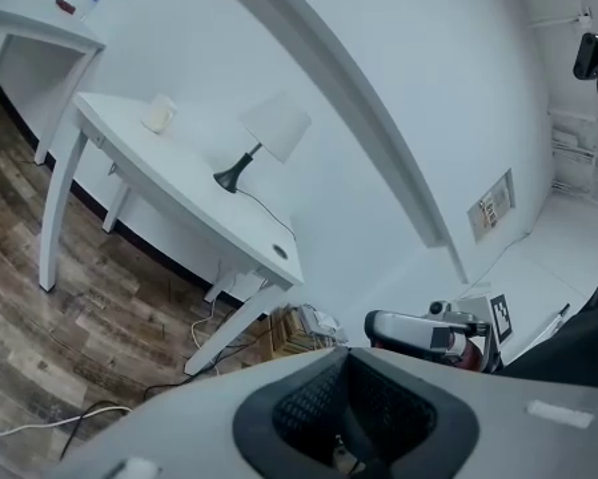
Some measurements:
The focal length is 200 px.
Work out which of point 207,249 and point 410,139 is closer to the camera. point 410,139
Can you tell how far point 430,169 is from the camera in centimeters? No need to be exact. 92 cm
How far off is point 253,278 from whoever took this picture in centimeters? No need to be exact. 128 cm
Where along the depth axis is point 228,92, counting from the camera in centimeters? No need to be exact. 82 cm
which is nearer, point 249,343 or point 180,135 point 180,135
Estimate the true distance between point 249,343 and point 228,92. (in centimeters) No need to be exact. 137 cm
